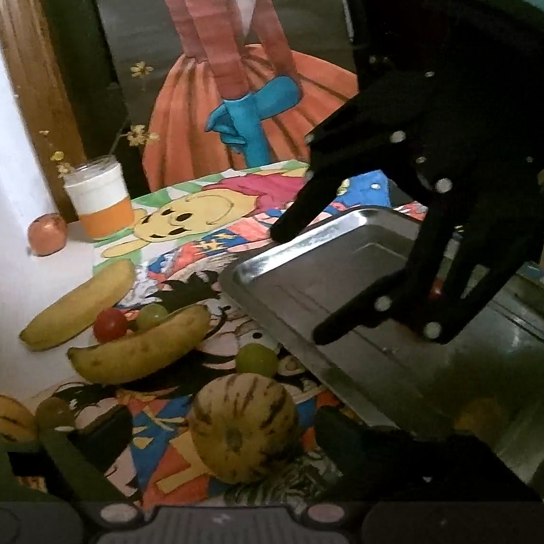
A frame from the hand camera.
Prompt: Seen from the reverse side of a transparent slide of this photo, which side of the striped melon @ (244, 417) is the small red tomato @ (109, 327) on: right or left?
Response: right

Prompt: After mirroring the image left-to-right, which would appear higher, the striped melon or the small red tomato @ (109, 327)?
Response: the small red tomato

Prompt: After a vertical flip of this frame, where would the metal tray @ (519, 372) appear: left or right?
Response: right

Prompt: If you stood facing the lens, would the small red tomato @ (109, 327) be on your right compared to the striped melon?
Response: yes

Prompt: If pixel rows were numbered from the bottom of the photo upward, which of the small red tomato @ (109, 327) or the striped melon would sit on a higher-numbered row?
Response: the small red tomato

